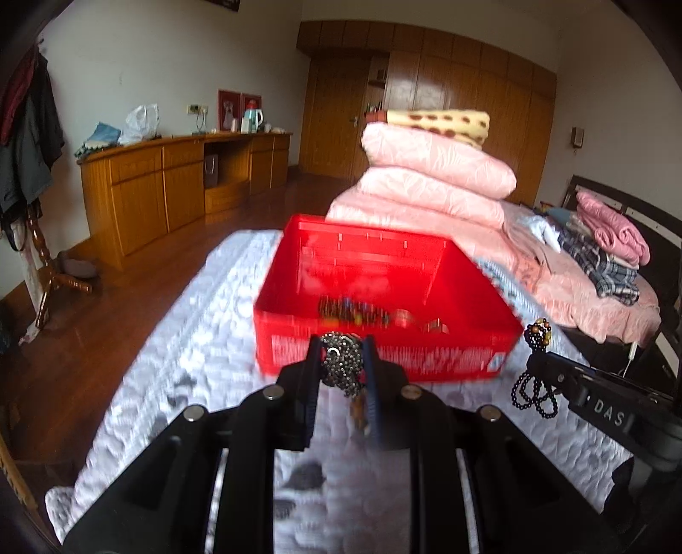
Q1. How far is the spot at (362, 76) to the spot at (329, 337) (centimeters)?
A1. 420.4 cm

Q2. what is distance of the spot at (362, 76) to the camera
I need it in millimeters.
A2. 3013 mm

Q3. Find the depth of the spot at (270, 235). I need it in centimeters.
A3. 46.0 cm

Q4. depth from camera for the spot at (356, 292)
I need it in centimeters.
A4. 34.9 cm

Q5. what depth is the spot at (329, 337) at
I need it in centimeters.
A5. 12.5 cm

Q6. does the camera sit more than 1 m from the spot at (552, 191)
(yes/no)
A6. Yes

